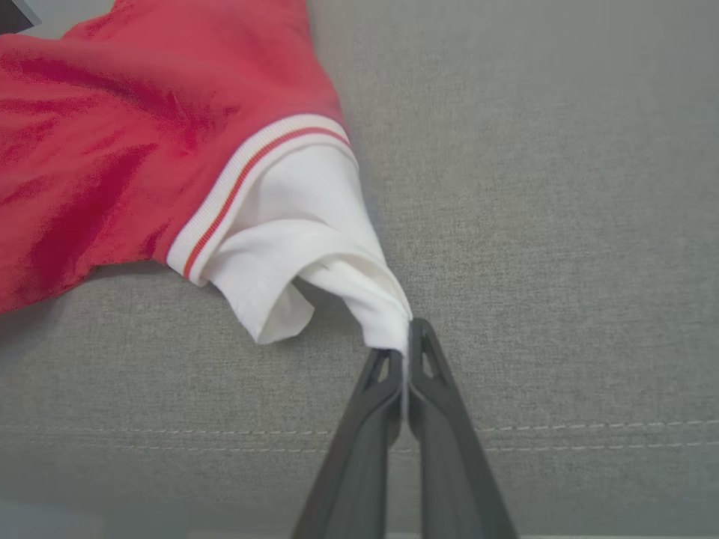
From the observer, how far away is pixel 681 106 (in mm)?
145

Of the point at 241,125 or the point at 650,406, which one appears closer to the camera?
the point at 650,406

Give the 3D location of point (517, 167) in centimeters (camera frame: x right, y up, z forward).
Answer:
(6.6, 4.3, 15.2)

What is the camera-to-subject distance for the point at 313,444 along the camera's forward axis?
5.25 inches

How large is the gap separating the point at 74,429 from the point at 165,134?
5.61 inches

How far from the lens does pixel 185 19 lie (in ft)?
0.725

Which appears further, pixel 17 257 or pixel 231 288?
pixel 17 257

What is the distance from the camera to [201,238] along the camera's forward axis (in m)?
0.157

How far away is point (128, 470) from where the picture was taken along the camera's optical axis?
0.502 ft

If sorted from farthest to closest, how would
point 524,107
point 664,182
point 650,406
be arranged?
point 524,107 → point 664,182 → point 650,406

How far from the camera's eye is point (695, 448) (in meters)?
0.102

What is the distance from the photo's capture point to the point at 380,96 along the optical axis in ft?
0.619

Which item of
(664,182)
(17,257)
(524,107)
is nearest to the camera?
(664,182)

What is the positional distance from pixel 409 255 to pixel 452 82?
0.309ft

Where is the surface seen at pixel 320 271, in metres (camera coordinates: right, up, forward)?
(-0.012, -0.001, 0.122)

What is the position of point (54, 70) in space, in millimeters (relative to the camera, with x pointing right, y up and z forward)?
(-167, 109, 223)

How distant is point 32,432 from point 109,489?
53mm

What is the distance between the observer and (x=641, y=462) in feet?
0.348

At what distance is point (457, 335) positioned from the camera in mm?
133

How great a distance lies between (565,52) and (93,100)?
0.242 meters

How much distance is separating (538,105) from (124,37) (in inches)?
9.34

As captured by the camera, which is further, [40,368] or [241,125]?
[40,368]

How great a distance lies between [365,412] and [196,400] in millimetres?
108
